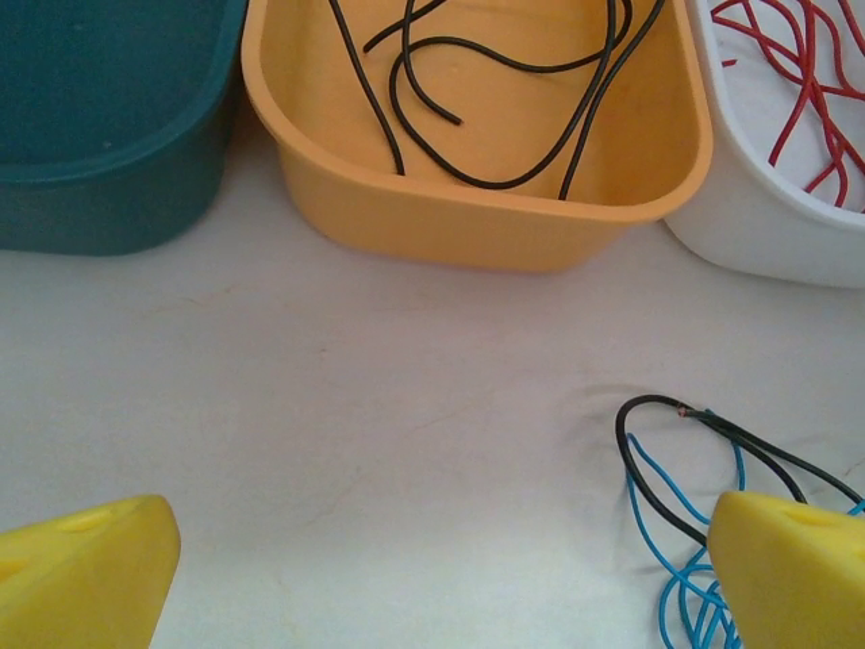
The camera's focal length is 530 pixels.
For the teal bin seen at (122, 88) to come late in a sideways sweep across the picture, which side should the sweep start on, left or right?
Answer: right
For the longest reach from an image edge to the teal bin seen at (122, 88), should the arm enter from the left or right edge?
Answer: right
Where would you grab the orange bin seen at (644, 165), its right or left side, to pull it in toward the middle of the image?
Answer: left
